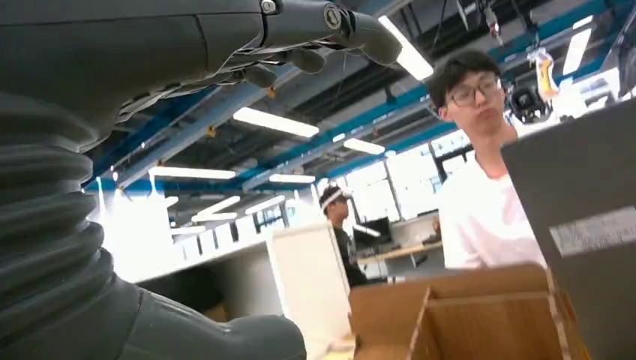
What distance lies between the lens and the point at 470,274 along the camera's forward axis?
0.863 feet

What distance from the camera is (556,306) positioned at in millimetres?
196

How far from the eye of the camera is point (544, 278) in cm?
23.2
